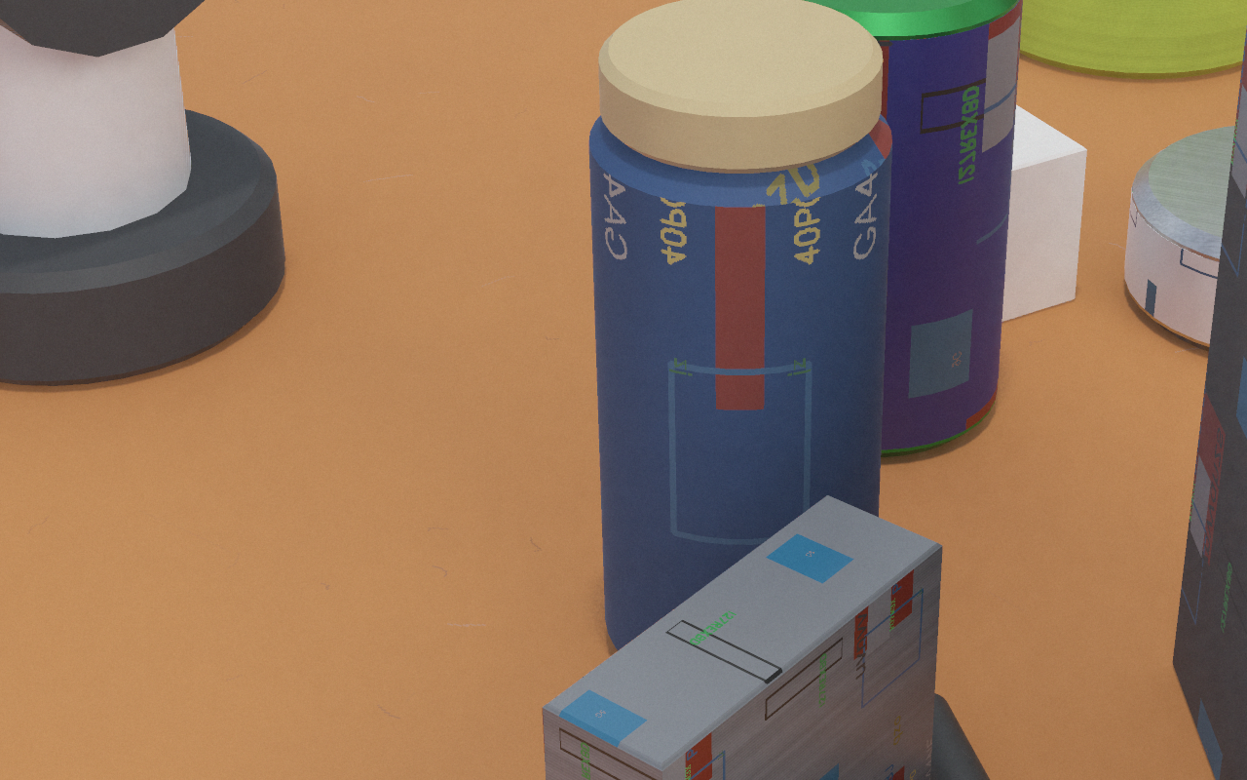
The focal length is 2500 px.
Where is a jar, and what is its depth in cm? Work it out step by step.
Location: (734, 287)
Edges: (596, 327), (885, 317)
Size in the image = √((885 − 596)² + (327 − 317)²) = 289 px
True size ≈ 6.0 cm
Distance from the camera = focal length × true size ÷ size in the image = 2500 × 6.0 ÷ 289 = 51.9 cm
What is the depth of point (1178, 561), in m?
0.596
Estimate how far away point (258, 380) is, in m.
0.676
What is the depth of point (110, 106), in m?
0.662
